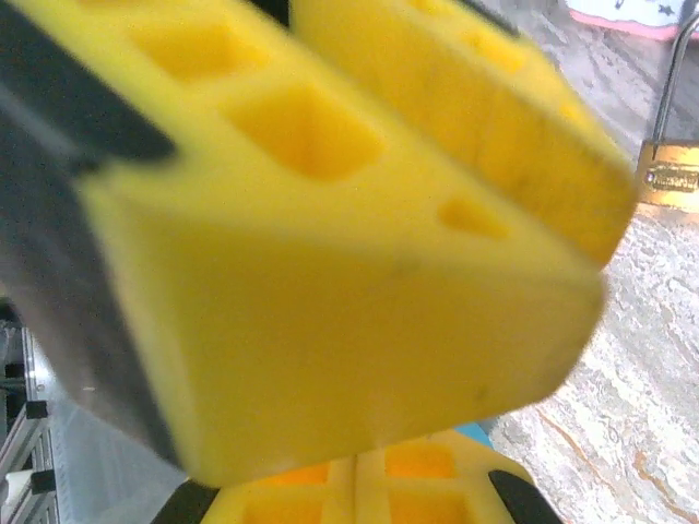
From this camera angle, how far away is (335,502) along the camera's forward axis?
0.057 meters

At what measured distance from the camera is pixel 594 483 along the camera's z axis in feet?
0.608

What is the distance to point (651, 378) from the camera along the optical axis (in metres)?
0.179

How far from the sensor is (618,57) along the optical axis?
207 mm

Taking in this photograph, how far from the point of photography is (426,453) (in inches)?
2.81

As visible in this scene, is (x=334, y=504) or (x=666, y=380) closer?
(x=334, y=504)

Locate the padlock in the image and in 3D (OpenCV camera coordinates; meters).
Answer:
(668, 175), at (0.129, -0.035, 0.172)

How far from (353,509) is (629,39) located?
24.6 cm

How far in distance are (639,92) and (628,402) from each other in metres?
0.142

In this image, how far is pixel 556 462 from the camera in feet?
0.642

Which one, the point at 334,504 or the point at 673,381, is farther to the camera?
the point at 673,381

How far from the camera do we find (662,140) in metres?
0.175

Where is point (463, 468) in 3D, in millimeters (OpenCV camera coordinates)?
(17, 31, 64)

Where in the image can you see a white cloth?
(625, 13)

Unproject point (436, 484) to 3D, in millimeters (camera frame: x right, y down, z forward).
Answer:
(12, 32, 60)

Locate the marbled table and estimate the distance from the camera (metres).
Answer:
(644, 328), 0.183 metres

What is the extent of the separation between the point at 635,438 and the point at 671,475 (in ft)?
0.054

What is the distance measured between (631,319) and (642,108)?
9.8 centimetres

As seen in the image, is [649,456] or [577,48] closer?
[649,456]

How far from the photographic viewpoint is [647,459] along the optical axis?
0.175 meters
